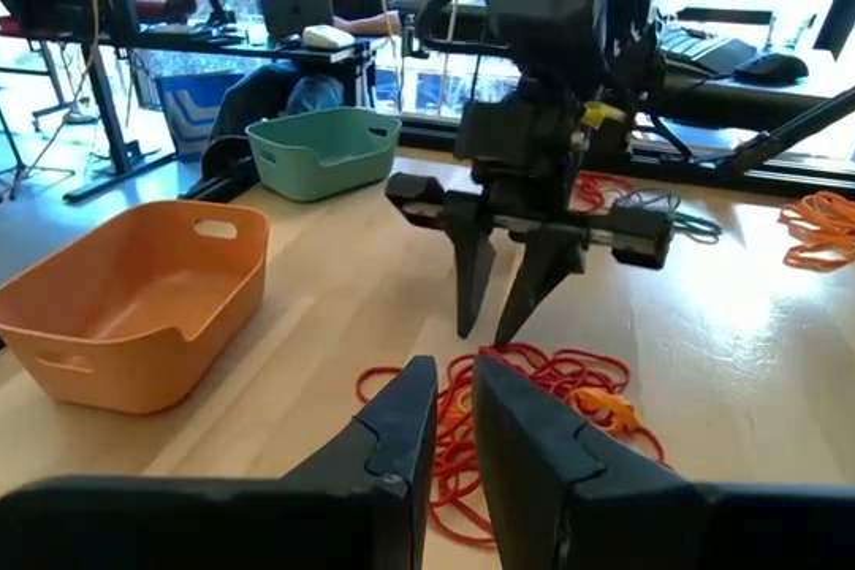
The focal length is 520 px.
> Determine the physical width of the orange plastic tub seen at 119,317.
15.1 cm
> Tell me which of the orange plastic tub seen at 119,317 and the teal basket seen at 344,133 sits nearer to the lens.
the orange plastic tub
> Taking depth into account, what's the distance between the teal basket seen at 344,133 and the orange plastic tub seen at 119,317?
36.6 cm
